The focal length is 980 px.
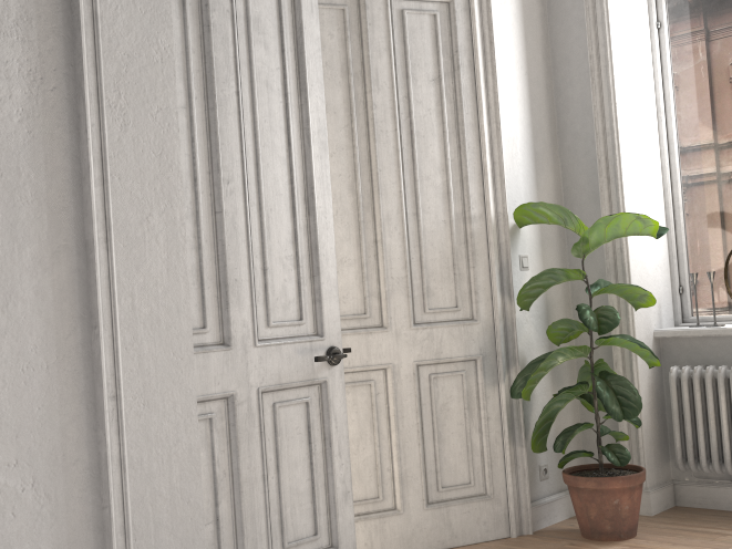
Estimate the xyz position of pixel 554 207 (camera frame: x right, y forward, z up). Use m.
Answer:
(0.92, 4.84, 0.33)

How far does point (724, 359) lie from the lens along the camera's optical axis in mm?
5104

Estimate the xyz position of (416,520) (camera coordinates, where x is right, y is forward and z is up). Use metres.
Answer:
(0.24, 4.62, -1.16)

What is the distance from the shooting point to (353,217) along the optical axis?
4.60m

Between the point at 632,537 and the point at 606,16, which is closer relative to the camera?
the point at 632,537

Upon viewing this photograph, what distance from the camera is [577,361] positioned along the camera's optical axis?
5.37 m

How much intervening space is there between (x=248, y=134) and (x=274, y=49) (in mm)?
396

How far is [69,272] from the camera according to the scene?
313cm

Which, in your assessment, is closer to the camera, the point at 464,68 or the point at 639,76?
the point at 464,68

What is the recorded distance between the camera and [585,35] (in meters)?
5.29

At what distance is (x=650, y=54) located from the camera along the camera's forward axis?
552 centimetres

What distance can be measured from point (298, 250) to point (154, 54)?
3.17 feet

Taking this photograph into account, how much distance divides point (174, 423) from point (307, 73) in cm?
155

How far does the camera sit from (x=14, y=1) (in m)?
3.06

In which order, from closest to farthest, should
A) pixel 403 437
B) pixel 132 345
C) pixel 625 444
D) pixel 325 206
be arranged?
1. pixel 132 345
2. pixel 325 206
3. pixel 403 437
4. pixel 625 444

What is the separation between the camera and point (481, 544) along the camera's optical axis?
15.6ft

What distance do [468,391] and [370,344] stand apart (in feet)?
1.92

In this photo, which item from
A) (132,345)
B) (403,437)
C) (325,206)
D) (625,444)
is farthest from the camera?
(625,444)

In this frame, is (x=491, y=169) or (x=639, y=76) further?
(x=639, y=76)

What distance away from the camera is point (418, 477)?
464cm

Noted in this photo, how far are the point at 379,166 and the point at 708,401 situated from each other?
204 cm

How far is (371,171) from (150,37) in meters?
1.49

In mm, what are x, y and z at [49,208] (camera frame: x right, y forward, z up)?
(-1007, 3098, 210)
